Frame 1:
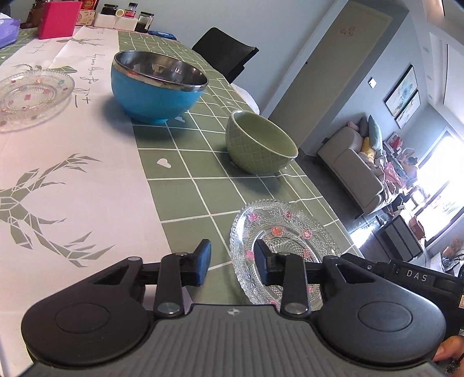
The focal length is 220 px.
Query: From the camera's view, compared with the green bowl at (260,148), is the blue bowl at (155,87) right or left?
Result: left
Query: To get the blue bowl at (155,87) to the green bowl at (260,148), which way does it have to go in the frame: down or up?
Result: down
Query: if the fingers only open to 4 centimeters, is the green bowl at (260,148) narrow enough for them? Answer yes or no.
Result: no
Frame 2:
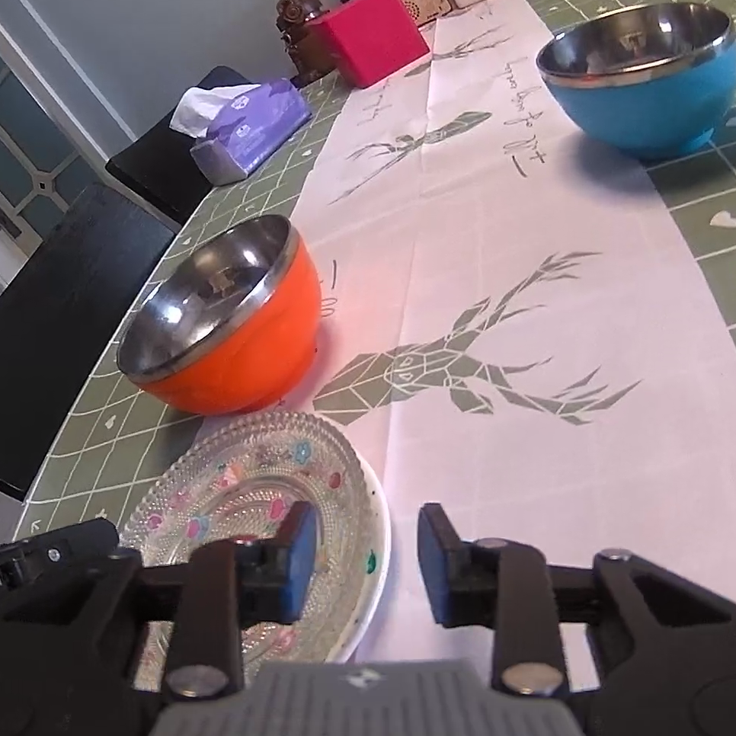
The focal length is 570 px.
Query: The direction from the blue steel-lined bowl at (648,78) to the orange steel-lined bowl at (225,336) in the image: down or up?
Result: down
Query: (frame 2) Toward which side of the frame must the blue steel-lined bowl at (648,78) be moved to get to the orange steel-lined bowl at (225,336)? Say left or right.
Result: left
